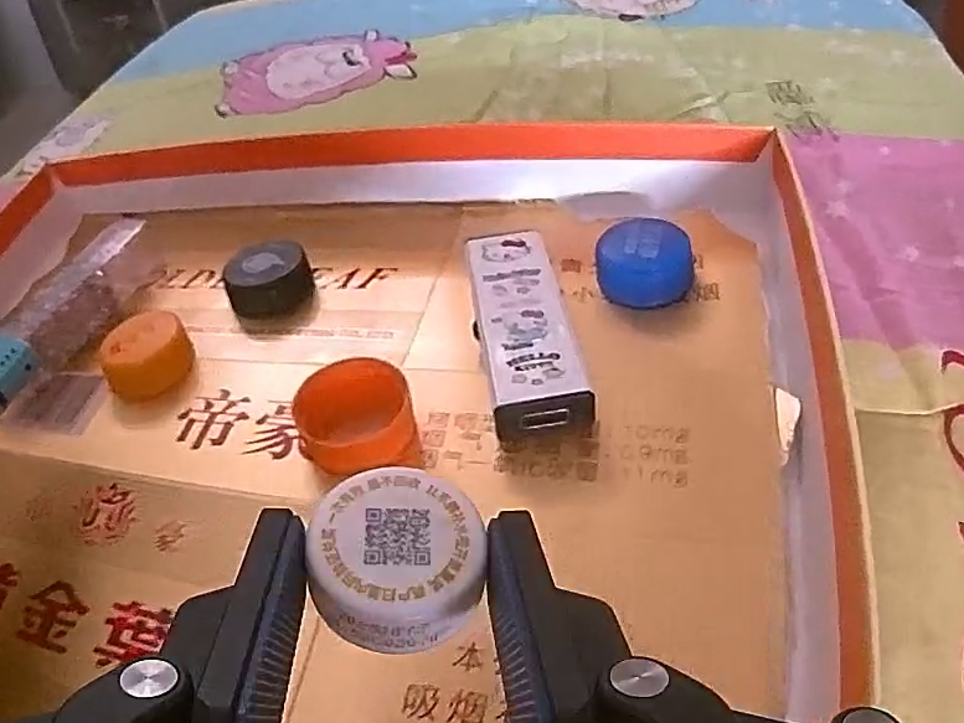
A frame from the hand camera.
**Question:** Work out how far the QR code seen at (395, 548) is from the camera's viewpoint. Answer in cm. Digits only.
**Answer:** 11.6

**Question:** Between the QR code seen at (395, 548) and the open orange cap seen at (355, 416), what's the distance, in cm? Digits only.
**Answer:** 7.9

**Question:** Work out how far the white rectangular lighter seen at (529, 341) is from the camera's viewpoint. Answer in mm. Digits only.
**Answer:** 194

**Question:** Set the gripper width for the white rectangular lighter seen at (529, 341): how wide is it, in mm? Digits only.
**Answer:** 24

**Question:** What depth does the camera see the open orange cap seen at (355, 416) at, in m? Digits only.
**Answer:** 0.193

